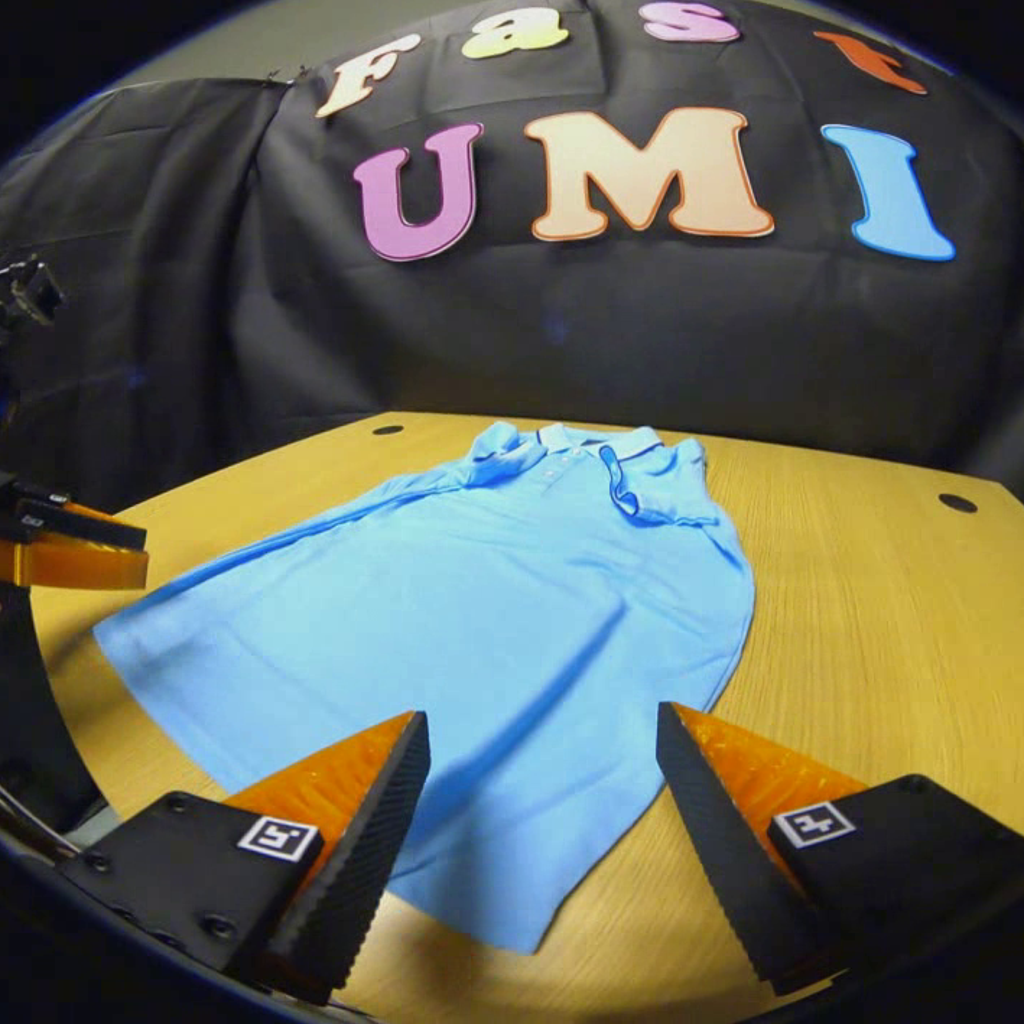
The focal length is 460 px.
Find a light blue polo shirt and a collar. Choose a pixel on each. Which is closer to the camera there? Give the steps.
Light blue polo shirt: at (512, 597), depth ~ 30.6 cm
Collar: at (562, 438), depth ~ 59.2 cm
Comparison: 30.6 < 59.2
Closer to the camera: light blue polo shirt
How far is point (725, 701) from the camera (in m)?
0.207
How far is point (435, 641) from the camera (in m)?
0.263
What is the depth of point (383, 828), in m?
0.082
